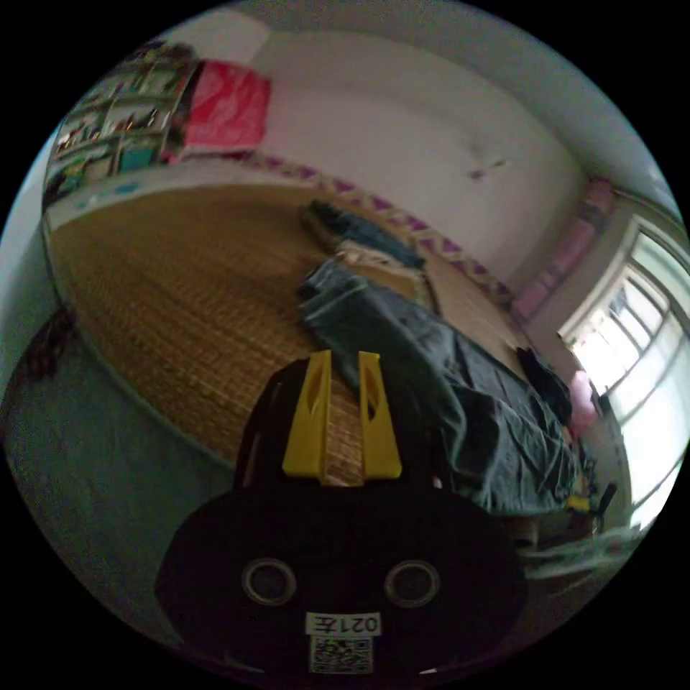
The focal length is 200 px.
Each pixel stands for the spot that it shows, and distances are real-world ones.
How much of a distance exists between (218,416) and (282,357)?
9.9cm

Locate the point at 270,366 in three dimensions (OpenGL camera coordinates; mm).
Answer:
(-86, -16, -217)

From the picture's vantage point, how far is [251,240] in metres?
0.391

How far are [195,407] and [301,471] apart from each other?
0.507 ft

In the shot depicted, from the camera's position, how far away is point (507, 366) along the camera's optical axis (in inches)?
26.08

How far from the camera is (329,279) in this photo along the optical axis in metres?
0.397

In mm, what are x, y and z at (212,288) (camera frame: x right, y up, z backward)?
(-198, 92, -250)

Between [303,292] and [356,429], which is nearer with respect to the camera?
[356,429]

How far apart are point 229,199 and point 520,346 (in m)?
1.813

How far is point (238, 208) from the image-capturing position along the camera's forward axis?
0.510 metres

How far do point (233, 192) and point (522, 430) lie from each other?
1295mm

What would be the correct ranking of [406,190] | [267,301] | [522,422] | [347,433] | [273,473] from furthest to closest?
[406,190]
[522,422]
[267,301]
[347,433]
[273,473]

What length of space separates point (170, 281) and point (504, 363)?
997 mm

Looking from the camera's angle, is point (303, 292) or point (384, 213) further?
point (384, 213)

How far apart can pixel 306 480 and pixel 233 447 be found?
5.08 inches

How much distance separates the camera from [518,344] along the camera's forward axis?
3.609 ft

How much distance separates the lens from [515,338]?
3.780ft

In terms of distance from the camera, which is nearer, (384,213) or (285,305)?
(285,305)

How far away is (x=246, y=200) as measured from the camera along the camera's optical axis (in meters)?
0.601

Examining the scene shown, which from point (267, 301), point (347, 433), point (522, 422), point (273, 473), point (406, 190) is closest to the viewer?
point (273, 473)

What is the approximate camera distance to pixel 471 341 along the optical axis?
56.8cm

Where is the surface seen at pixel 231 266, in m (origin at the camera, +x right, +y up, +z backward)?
(-0.202, 0.148, -0.302)

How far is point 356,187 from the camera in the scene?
1632 mm
